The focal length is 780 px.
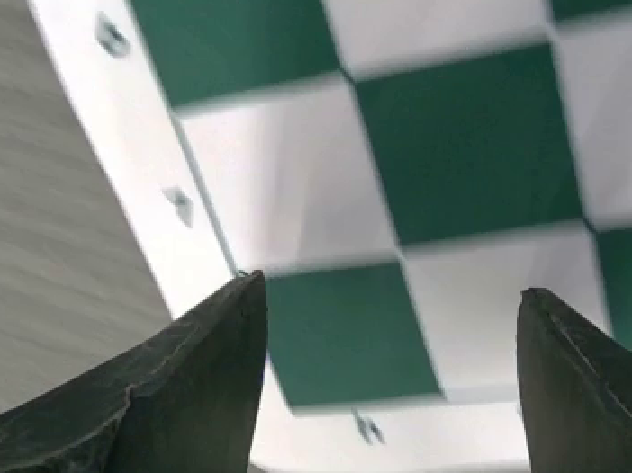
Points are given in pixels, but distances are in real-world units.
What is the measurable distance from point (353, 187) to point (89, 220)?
0.06 meters

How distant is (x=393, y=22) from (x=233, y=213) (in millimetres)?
54

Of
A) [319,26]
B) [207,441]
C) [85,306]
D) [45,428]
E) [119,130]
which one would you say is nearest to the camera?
[45,428]

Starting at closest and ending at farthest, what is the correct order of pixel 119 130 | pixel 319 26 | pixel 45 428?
pixel 45 428, pixel 319 26, pixel 119 130

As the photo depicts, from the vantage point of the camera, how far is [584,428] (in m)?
0.09

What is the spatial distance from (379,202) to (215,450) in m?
0.06

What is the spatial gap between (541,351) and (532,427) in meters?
0.02

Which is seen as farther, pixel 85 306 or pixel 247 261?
pixel 85 306

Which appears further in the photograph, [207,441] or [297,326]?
[297,326]

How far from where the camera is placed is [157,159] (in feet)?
0.54

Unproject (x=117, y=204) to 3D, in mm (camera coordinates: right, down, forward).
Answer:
(-42, -7, 173)

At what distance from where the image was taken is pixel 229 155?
0.519ft

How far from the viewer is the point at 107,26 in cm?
15.2

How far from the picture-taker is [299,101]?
5.81 inches

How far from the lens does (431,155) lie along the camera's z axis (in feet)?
0.47

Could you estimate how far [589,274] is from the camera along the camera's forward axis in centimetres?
14.7

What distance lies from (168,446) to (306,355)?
0.284ft

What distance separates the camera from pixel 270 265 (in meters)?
0.17

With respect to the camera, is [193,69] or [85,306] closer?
[193,69]

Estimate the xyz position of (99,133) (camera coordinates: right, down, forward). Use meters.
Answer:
(-0.044, -0.021, 0.165)

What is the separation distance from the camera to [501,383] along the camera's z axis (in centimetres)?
16.6

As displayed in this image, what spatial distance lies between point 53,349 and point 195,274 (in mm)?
50

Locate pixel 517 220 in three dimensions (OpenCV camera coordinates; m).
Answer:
(0.039, -0.003, 0.146)
